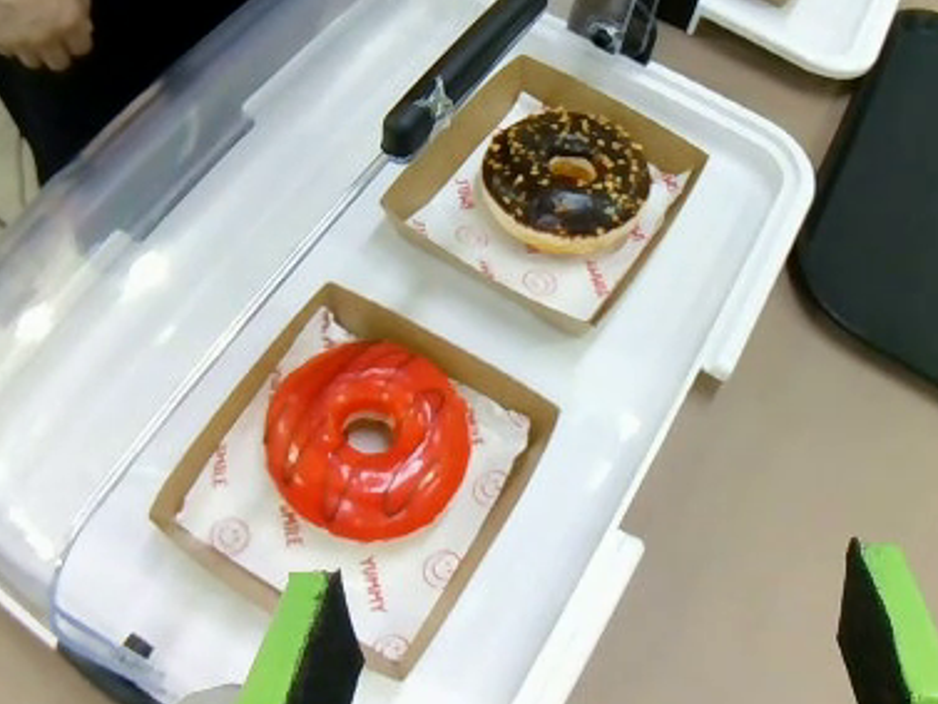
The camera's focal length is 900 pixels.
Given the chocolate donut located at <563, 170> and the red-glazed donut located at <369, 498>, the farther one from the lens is the chocolate donut.
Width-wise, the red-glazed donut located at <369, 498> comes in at 90 mm.
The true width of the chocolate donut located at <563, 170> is 92 mm.
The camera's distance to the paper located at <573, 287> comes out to 477 mm.
